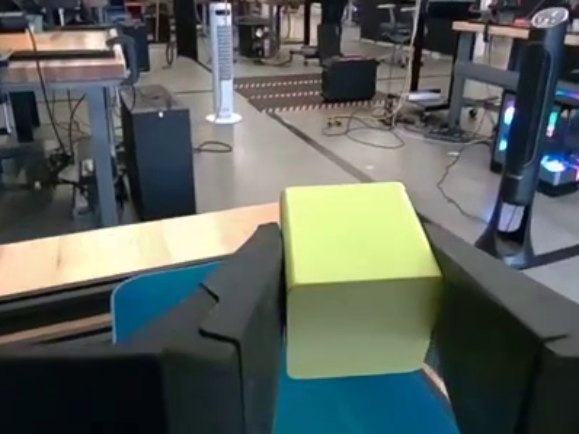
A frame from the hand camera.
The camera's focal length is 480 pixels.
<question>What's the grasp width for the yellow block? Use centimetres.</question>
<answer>2.8 centimeters</answer>
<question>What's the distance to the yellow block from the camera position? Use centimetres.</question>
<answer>8.8 centimeters</answer>
